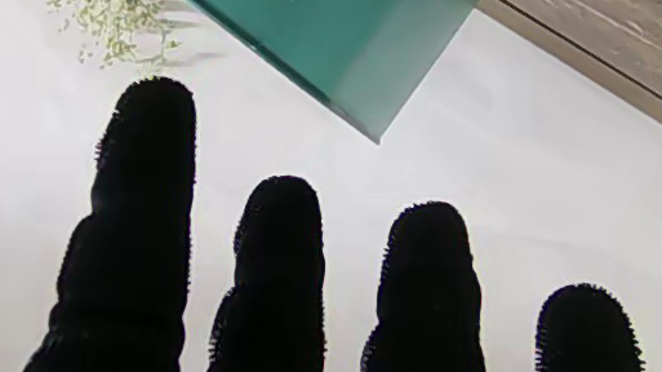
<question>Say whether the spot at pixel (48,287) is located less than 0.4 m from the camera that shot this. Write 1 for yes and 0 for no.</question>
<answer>0</answer>
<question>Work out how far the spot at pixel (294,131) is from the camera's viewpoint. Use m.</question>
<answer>0.687</answer>
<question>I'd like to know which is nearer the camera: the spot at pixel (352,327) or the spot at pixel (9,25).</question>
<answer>spot at pixel (352,327)</answer>
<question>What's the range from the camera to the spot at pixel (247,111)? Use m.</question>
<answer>0.699</answer>
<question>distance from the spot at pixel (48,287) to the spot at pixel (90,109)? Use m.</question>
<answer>0.196</answer>
